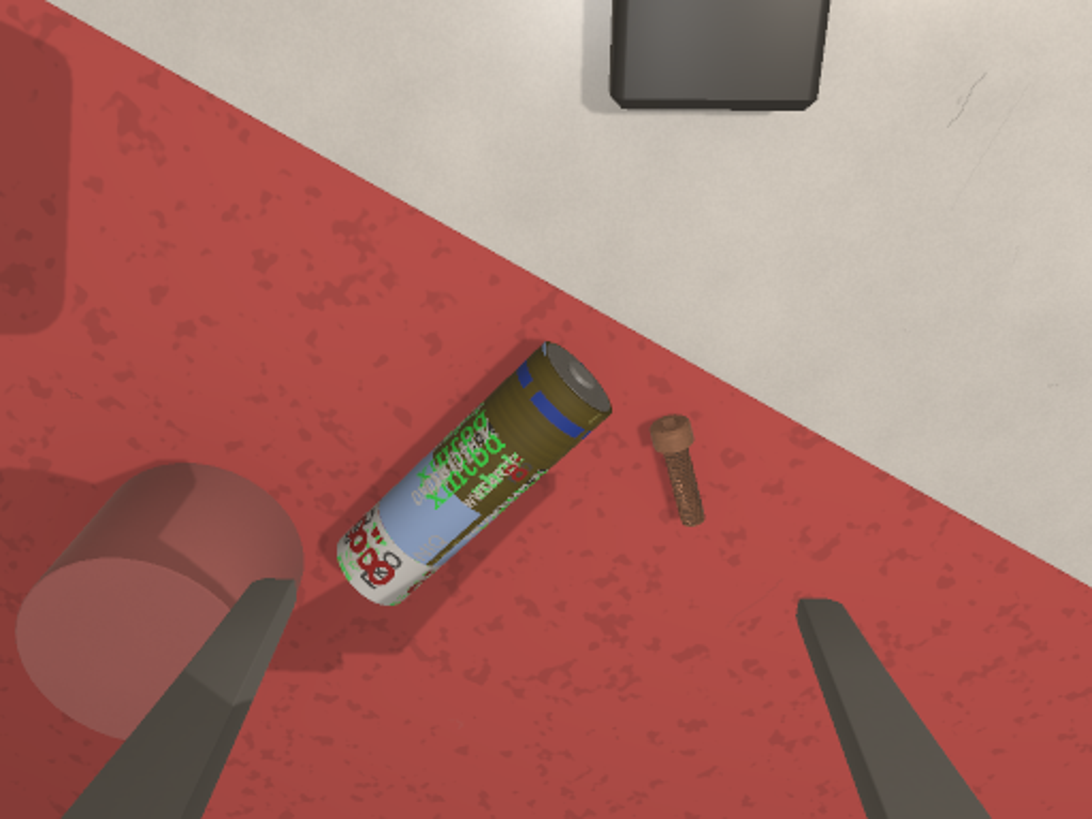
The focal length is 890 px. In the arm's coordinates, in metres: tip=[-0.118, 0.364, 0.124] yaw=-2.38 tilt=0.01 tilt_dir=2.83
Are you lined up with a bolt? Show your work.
Bolt: pixel (679, 466)
Spot straight below the gripper: (551, 401)
Gap right in the image: about 0.030 m
Gap up in the image: about -0.021 m
Image right, in the arm's axes = (cos(yaw), sin(yaw)) = (cos(-2.38), sin(-2.38)) = (-0.724, -0.690)
Image up, in the arm's axes = (-sin(yaw), cos(yaw)) = (0.690, -0.724)
Move = gap right * image right + gap up * image up = 0.030 * (-0.724, -0.690) + (-0.021) * (0.690, -0.724) = (-0.036, -0.005) m
New position = tip + move = (-0.118, 0.364) + (-0.036, -0.005) = (-0.154, 0.359) m
Distance to move = sqrt((-0.036)^2 + (-0.005)^2) = 0.036 m
Lined up (within 0.02 m)? 0.036 >= 0.02, so no
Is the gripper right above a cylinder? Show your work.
Cylinder: pixel (148, 589)
Spot straight below the gripper: (551, 401)
Gap right in the image: about -0.080 m
Gap up in the image: about -0.036 m
Image right, in the arm's axes = (cos(yaw), sin(yaw)) = (cos(-2.38), sin(-2.38)) = (-0.724, -0.690)
Image up, in the arm's axes = (-sin(yaw), cos(yaw)) = (0.690, -0.724)
Move = gap right * image right + gap up * image up = -0.080 * (-0.724, -0.690) + (-0.036) * (0.690, -0.724) = (0.033, 0.081) m
New position = tip + move = (-0.118, 0.364) + (0.033, 0.081) = (-0.085, 0.445) m
Distance to move = sqrt(0.033^2 + 0.081^2) = 0.087 m
Lined up (within 0.02 m)? 0.087 >= 0.02, so no
